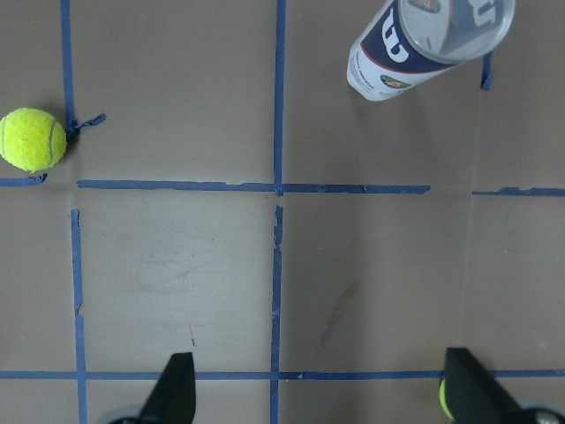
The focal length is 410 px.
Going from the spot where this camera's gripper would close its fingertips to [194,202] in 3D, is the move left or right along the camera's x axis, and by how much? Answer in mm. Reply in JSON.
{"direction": "left", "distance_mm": 122}

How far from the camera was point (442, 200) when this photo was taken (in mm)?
503

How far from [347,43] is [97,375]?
0.51 meters

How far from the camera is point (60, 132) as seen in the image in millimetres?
443

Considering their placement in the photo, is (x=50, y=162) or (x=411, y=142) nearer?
(x=50, y=162)

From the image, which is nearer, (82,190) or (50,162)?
(50,162)

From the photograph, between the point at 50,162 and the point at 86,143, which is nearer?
the point at 50,162

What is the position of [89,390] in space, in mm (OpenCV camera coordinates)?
(-249, 228, 516)

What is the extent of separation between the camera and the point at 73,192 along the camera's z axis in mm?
482

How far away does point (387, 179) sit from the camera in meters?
0.50

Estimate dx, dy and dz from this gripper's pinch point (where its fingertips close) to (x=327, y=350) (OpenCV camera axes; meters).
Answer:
(0.041, 0.120, 0.363)

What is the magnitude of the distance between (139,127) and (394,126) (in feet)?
0.98

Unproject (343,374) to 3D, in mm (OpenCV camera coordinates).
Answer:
(74, 212, 528)

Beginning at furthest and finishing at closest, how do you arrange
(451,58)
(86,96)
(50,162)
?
(86,96)
(50,162)
(451,58)

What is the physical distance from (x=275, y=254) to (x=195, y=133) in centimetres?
17.4

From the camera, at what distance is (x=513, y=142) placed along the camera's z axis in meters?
0.50

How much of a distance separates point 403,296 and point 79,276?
402mm

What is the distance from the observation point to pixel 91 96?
469 mm

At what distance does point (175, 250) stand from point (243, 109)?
0.19 m

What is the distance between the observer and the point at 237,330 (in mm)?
514

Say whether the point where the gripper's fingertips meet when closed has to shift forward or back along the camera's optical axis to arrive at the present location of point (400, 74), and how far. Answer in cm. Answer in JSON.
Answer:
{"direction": "forward", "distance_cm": 18.6}

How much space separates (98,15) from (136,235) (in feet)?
0.83

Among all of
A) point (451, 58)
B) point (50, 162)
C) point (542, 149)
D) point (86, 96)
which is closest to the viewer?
point (451, 58)

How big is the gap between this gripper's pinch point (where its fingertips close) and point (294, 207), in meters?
0.34

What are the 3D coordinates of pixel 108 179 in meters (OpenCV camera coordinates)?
(-0.210, -0.037, 0.482)

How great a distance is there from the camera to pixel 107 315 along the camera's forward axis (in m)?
0.50

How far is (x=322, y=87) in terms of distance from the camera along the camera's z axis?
1.572ft
